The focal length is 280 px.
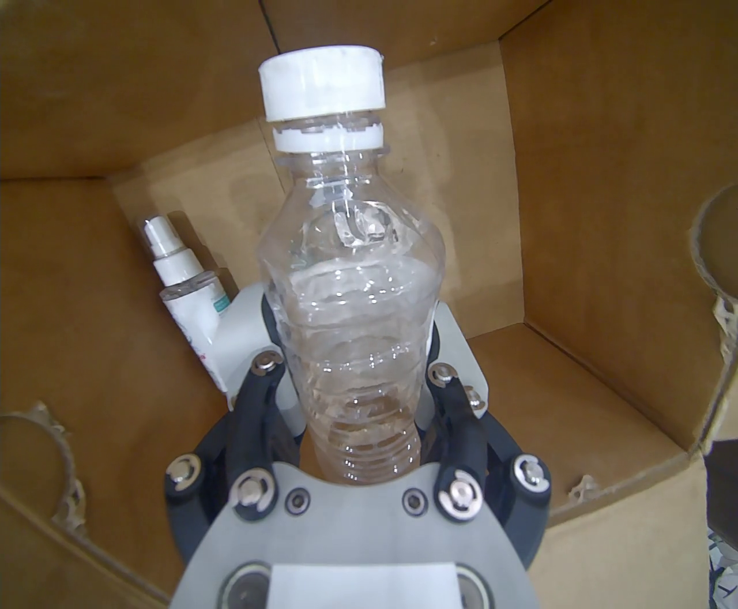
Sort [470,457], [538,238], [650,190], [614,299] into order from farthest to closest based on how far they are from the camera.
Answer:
1. [538,238]
2. [614,299]
3. [650,190]
4. [470,457]

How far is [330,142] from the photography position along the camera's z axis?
0.078 m

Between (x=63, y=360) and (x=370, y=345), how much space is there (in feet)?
0.507

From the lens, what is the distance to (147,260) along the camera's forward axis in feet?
0.687

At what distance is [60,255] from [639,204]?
319 mm

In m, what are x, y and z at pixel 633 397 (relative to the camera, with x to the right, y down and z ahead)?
(0.187, 0.061, 0.175)

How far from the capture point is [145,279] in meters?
0.201

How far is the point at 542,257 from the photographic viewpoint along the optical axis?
0.230m

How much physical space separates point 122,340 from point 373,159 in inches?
7.29

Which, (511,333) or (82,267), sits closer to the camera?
(82,267)

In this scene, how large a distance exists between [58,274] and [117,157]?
8.3 cm

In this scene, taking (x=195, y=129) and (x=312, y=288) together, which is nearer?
(x=312, y=288)

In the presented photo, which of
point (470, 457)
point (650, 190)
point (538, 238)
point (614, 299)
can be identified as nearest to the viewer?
point (470, 457)

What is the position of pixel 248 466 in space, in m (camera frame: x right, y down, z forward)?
(-0.027, 0.038, 0.065)

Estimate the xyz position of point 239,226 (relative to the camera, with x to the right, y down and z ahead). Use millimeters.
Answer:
(-94, -64, 215)

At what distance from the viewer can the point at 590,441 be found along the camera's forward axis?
167 mm

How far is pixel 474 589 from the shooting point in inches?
1.82

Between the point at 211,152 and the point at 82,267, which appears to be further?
the point at 211,152

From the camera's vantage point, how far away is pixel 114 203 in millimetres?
191

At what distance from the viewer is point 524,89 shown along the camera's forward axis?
0.188m

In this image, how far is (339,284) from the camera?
84mm

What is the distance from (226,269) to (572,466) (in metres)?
0.278

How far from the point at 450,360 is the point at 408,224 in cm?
5.3
